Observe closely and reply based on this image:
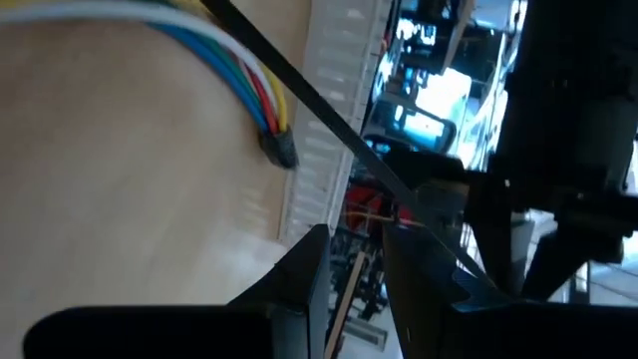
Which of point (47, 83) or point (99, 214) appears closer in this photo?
point (47, 83)

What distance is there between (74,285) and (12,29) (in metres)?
0.08

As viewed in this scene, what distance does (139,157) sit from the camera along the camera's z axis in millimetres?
114

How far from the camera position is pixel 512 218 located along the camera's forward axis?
16.9 cm

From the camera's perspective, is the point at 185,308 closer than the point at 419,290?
Yes

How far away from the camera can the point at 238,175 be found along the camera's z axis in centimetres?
19.8

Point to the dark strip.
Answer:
[336,121]

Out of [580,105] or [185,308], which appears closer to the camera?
[185,308]

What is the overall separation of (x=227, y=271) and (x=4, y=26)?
7.65 inches

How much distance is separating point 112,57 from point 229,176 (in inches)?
4.02

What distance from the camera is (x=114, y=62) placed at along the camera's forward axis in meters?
0.09

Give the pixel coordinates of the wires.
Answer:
(234,65)

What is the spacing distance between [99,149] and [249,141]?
104 millimetres

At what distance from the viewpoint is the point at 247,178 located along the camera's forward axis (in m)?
0.21

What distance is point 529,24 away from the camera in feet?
0.54

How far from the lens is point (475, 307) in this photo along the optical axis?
5.4cm

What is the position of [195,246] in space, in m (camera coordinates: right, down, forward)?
(-0.069, 0.037, 0.177)

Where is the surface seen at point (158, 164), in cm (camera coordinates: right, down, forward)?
(-6.4, -0.6, 12.5)

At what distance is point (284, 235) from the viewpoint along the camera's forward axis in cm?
31.5
